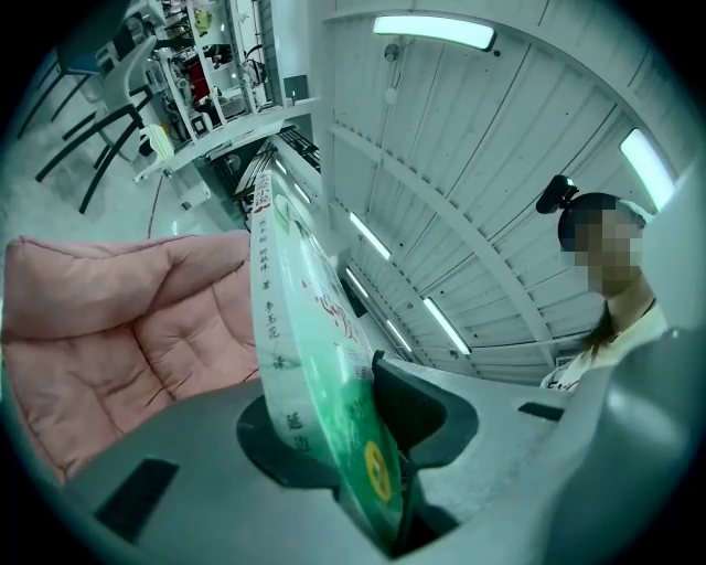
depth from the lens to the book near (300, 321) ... 2.5 in.
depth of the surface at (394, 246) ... 123.8 in.
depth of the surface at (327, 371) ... 2.4 in.
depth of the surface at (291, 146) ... 153.7 in.
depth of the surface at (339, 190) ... 140.2 in.
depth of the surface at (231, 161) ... 112.3 in.
